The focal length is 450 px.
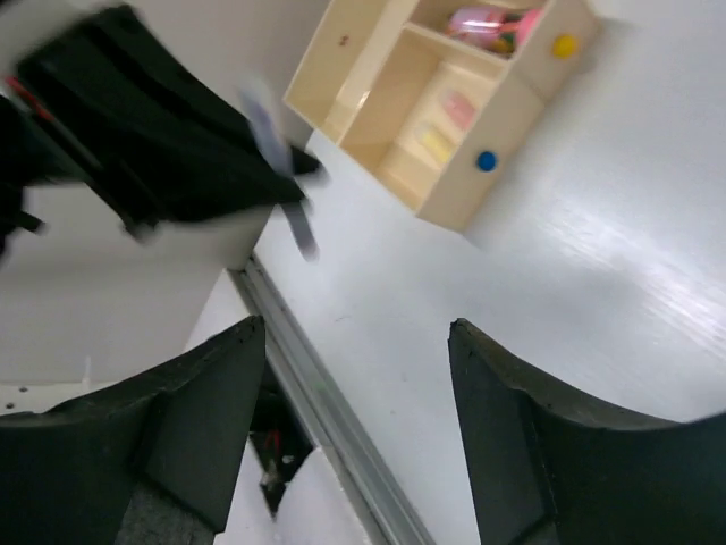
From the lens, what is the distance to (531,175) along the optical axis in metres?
0.414

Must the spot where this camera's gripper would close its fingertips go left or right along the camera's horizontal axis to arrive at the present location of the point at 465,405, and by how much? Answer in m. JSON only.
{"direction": "right", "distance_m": 0.031}

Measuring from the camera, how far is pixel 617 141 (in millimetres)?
363

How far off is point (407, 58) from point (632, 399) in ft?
1.315

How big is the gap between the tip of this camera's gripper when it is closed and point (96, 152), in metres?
0.146

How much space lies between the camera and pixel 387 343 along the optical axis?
506 millimetres

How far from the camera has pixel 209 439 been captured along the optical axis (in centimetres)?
9.9

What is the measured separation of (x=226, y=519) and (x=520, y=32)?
433 millimetres

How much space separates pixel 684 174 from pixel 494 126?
0.151m

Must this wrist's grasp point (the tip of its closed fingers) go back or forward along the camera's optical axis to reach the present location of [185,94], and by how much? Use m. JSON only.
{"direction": "forward", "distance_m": 0.059}

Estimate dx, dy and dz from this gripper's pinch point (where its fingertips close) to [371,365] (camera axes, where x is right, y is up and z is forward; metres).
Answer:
(0.004, -0.092, 0.369)

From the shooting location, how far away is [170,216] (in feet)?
0.752

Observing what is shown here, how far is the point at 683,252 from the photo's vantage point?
0.317m

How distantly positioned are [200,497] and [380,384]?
0.418 meters

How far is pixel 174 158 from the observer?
20.4 centimetres

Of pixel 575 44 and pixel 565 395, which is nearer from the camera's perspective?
pixel 565 395

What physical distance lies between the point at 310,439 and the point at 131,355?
17.67 inches

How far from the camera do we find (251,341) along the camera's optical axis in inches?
5.18

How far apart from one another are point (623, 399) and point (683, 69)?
25.5 centimetres

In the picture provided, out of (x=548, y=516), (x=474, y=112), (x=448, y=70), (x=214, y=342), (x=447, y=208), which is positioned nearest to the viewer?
(x=548, y=516)

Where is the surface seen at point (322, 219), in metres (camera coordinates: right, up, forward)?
(-0.072, 0.071, 0.636)

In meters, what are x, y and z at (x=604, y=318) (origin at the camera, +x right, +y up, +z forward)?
(0.181, -0.039, 0.347)

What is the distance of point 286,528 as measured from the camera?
564 mm

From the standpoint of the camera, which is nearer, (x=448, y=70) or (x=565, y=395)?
(x=565, y=395)

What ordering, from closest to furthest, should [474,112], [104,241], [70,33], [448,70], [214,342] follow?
[214,342]
[70,33]
[474,112]
[448,70]
[104,241]

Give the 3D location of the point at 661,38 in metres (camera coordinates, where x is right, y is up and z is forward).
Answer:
(0.232, 0.185, 0.353)

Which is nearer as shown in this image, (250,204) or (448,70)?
(250,204)
